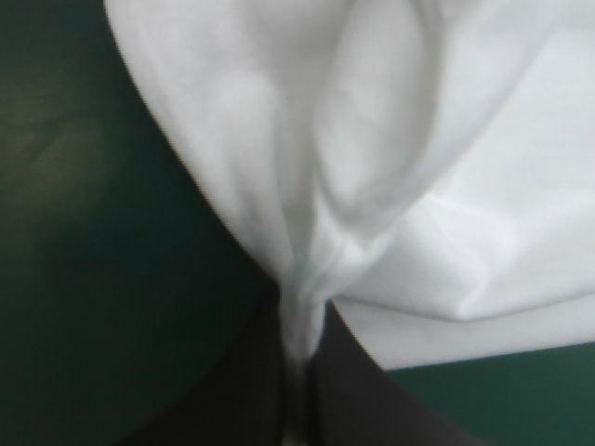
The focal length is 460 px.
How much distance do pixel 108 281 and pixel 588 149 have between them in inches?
4.94

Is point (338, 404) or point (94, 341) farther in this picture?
point (94, 341)

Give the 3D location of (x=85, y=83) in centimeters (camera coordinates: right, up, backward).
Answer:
(-4.1, 2.3, -9.2)

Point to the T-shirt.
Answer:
(419,186)

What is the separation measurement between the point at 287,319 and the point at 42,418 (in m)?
0.070

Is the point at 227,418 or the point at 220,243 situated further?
the point at 220,243

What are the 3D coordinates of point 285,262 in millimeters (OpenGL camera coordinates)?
(-2, -16, -113)

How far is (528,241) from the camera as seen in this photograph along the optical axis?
12.5cm

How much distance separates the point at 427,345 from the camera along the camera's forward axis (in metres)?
0.124

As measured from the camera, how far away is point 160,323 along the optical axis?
0.113 m

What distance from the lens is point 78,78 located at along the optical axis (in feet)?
0.301

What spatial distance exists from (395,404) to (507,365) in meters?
0.076

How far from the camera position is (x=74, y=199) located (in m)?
0.100

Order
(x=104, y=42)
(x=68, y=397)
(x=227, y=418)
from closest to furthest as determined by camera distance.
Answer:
(x=227, y=418) → (x=104, y=42) → (x=68, y=397)

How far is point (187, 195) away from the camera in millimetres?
104

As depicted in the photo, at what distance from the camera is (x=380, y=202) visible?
11.8cm

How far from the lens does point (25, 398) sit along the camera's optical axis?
11.5 centimetres

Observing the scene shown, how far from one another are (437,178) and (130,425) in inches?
4.08
